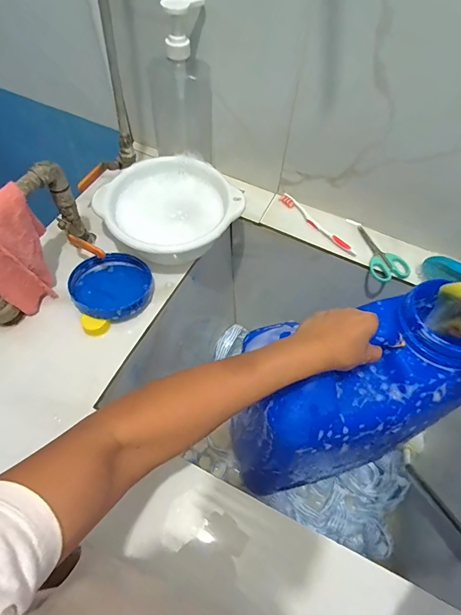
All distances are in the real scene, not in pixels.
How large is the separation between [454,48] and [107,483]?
0.585 meters

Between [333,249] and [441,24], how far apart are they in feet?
1.067

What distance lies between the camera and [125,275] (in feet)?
1.959

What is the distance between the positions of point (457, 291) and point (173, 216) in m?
0.426

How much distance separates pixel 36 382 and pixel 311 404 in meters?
0.387

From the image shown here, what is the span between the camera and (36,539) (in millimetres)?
204

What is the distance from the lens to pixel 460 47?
0.433m

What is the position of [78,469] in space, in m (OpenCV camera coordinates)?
(-0.102, 0.109, 0.248)

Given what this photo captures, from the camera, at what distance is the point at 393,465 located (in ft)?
2.707

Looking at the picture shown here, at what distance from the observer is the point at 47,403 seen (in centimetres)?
51.8

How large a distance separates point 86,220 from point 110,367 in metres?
0.286

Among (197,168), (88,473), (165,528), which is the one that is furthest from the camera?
(197,168)

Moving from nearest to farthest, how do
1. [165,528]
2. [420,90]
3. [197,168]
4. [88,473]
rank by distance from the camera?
[88,473], [165,528], [420,90], [197,168]

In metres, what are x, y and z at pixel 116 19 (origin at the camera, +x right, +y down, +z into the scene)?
(-0.180, -0.454, 0.583)

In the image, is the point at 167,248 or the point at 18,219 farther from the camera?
the point at 167,248

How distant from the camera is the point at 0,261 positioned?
47.1 cm

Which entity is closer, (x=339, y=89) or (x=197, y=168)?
(x=339, y=89)

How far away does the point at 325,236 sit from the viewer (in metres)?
0.660

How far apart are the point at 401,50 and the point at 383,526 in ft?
2.742

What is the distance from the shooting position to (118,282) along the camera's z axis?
0.590 meters

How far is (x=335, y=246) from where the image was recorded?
64.9cm

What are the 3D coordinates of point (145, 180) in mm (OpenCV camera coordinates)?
(-149, -223, 647)

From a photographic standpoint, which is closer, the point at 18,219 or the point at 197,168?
the point at 18,219
